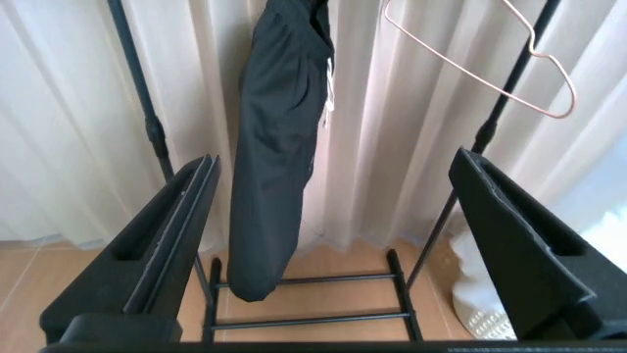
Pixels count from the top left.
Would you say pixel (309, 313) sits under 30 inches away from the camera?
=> no
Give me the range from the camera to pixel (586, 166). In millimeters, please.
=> Roughly 1222 millimeters.
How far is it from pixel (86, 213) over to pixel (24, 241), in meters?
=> Close to 0.409 meters.
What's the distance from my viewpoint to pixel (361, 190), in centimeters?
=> 120.8 centimeters, roughly.
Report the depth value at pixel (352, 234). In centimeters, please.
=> Depth: 137.5 centimeters.
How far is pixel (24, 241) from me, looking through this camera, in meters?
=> Its depth is about 1.389 meters.
